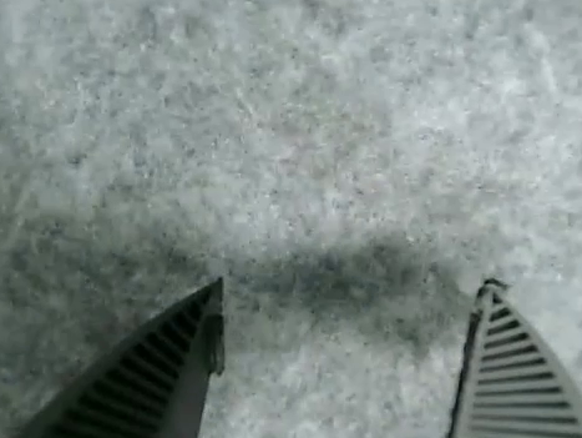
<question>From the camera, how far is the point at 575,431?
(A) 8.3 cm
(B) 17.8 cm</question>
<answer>A</answer>
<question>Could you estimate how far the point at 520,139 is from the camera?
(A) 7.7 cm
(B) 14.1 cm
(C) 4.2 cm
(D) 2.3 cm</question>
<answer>B</answer>
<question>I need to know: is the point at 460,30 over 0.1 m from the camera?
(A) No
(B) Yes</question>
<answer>B</answer>
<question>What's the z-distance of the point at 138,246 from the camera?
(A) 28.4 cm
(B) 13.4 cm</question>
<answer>B</answer>
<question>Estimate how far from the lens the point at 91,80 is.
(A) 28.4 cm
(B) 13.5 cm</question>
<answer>B</answer>
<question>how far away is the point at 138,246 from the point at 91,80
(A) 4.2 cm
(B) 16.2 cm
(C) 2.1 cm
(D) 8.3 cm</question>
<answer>A</answer>
